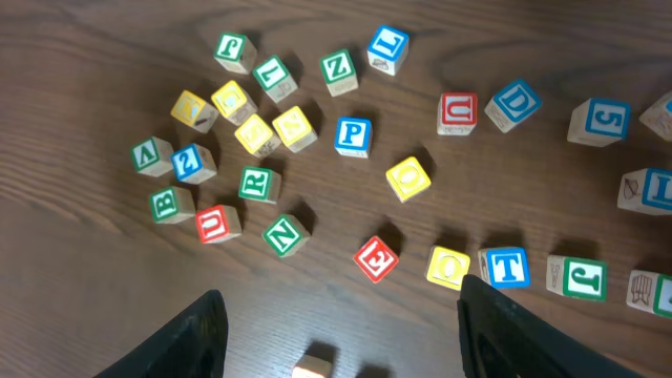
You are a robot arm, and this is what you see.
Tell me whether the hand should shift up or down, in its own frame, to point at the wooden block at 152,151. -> down
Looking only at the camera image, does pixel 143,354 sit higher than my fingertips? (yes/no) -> no
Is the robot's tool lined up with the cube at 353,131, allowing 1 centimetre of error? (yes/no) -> no
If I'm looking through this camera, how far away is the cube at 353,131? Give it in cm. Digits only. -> 31.4
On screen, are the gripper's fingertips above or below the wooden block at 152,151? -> below
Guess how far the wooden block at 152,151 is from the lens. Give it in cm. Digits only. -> 35.1
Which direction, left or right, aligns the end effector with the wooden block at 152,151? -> left
